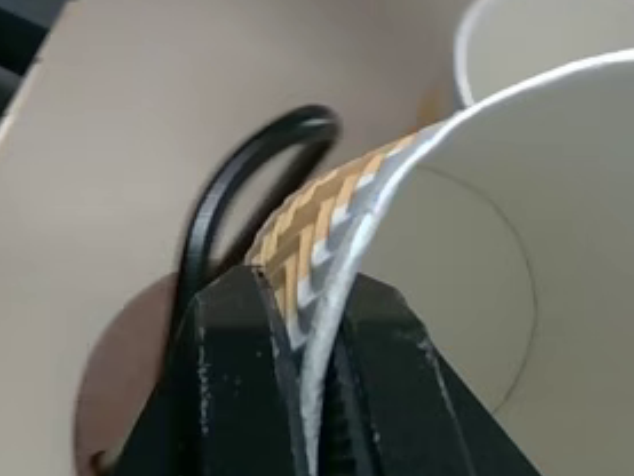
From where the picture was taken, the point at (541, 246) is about 0.153 meters away.
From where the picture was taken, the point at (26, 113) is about 0.275 meters away.
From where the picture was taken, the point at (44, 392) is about 0.249 meters away.
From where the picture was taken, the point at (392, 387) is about 0.071 meters away.
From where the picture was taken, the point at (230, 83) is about 0.300 meters away.
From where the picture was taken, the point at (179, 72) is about 0.297 meters away.
